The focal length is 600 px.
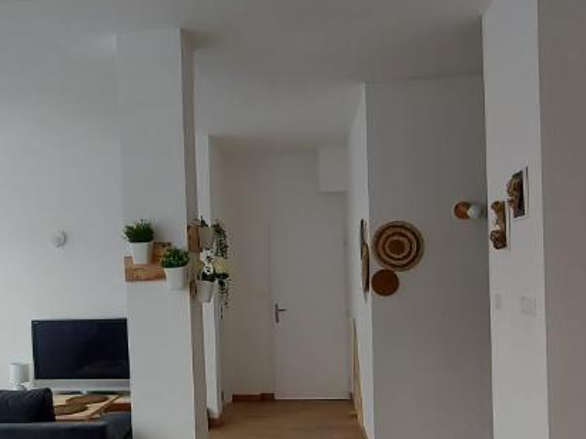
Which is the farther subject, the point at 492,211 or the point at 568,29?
the point at 492,211

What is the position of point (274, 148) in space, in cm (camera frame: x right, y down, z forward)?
(-22, -67, 624)

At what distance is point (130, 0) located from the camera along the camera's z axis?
9.10 feet

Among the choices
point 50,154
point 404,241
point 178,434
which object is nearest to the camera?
point 178,434

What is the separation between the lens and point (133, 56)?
3.12m

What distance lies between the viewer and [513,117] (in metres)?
2.81

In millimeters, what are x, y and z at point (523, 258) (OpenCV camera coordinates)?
(983, 191, 2689)

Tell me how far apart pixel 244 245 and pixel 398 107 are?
273cm

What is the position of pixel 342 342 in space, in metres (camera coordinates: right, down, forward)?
(0.50, 1.34, 6.32)

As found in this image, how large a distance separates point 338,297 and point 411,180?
252 centimetres

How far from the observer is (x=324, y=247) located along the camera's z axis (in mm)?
6415

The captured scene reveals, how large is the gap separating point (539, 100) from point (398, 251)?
1712mm

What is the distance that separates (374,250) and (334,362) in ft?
8.30

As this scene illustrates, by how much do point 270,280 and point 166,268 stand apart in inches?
137

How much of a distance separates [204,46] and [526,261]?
6.52ft

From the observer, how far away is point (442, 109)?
13.6 ft

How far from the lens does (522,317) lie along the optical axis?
2.70m

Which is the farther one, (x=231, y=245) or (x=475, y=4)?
(x=231, y=245)

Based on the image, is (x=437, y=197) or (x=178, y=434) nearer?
(x=178, y=434)

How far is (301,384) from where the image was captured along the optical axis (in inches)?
246

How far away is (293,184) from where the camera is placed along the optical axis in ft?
21.2

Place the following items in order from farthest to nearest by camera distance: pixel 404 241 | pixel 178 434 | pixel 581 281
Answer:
pixel 404 241 → pixel 178 434 → pixel 581 281

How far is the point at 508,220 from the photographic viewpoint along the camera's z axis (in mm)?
2891
